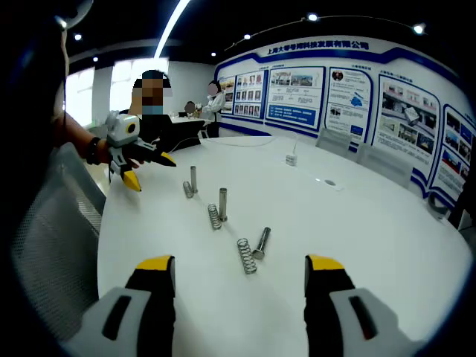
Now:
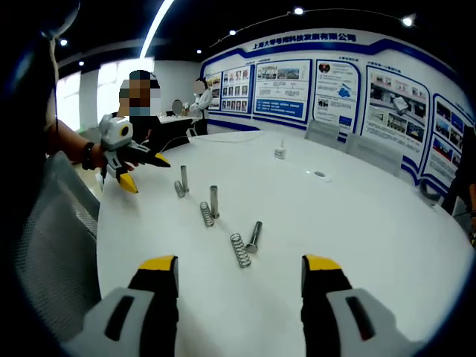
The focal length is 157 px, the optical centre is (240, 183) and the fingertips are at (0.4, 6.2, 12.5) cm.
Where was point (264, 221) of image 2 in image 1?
[272, 227]
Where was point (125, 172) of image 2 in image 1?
[129, 170]
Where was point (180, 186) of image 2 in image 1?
[189, 186]
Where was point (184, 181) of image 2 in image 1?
[193, 182]
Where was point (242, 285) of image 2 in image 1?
[246, 290]
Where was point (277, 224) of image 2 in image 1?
[285, 231]
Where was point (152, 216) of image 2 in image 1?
[157, 215]
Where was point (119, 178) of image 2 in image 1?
[123, 175]
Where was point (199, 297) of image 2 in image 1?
[199, 299]
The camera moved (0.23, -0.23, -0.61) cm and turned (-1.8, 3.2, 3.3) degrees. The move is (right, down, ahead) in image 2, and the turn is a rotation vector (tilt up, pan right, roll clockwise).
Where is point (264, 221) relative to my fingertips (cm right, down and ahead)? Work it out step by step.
In image 1: (272, 227)
Lens distortion: small
Without the rotation = (272, 227) rotated by (1.8, -3.2, -3.3) degrees = (265, 220)
Disparity in x = 265 - 264 = 1 px, too small to triangulate
Estimated depth ≈ 26.2 cm
Right of the camera ≈ 4.0 cm
Down from the camera ≈ 6.6 cm
From the fingertips = (right, down, depth) - fingertips = (4.0, 6.6, 26.2) - (0.4, 6.2, 12.5) = (3.6, 0.4, 13.7) cm
Would closing now pinch that exact spot? no
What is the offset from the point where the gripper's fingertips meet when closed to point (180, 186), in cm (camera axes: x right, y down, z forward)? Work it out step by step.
In image 1: (189, 186)
Lens distortion: small
Without the rotation = (189, 186) rotated by (1.8, -3.2, -3.3) degrees = (179, 184)
Disparity in y = 184 - 186 = -2 px, too small to triangulate
Estimated depth ≈ 33.4 cm
Right of the camera ≈ -13.6 cm
Down from the camera ≈ 0.7 cm
From the fingertips = (right, down, depth) - fingertips = (-13.6, 0.7, 33.4) - (0.4, 6.2, 12.5) = (-14.0, -5.5, 20.9) cm
Would closing now pinch that exact spot? no
